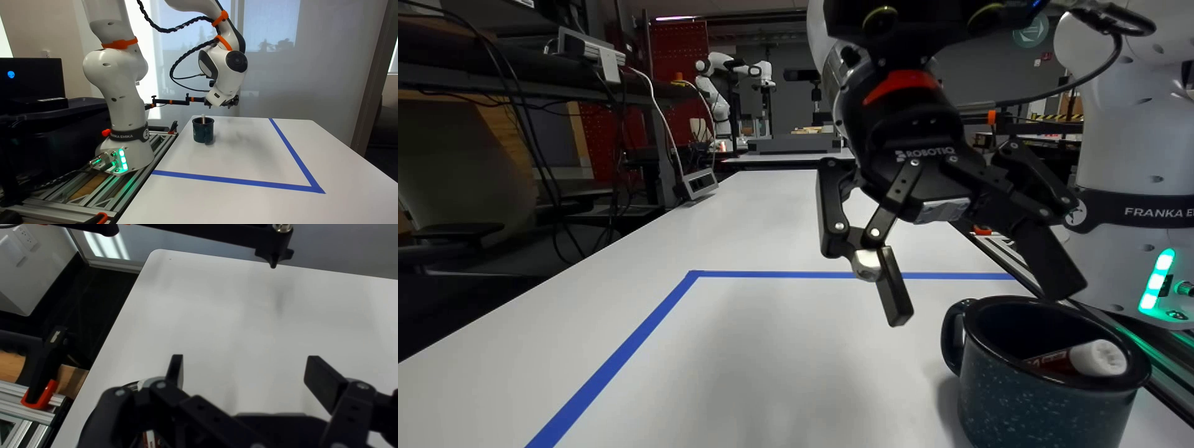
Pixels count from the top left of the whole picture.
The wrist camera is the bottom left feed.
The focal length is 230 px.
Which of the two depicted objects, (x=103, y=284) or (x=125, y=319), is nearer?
(x=125, y=319)

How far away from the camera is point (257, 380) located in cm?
30.7

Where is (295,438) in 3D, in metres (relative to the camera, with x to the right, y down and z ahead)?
(0.034, 0.037, 0.083)

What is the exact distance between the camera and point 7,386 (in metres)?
0.301

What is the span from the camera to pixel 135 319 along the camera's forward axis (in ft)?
1.200

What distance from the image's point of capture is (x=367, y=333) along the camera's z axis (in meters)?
0.341

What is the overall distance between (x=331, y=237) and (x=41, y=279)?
4.888 ft

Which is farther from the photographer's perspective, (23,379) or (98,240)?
(98,240)

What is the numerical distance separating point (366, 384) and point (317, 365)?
1.17 inches

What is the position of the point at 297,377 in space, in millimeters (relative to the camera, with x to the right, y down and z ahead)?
(131, 55, 308)

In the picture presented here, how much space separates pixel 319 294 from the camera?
1.261 feet

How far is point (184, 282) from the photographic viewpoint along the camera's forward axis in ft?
1.329

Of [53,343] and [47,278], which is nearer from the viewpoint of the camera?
[53,343]

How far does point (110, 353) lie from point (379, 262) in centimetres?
119.3

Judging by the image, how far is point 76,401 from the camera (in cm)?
29.8

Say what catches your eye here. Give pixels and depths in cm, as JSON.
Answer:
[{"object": "marker", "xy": [150, 438], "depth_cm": 20.7}]

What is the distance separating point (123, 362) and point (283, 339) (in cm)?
23.6

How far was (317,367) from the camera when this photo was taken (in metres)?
0.143
